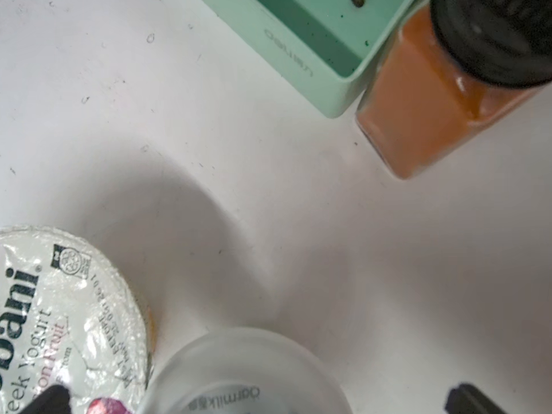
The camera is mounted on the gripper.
If columns are counted from the image's right edge, is the Chobani cup seen at (x=20, y=317)'s column number minus the jar seen at (x=521, y=8)'s positive or negative? Answer: positive
After the jar seen at (x=521, y=8) and the Chobani cup seen at (x=20, y=317) trade places, the jar seen at (x=521, y=8) ends up on which side of where it started in the image, right or left? Answer: left
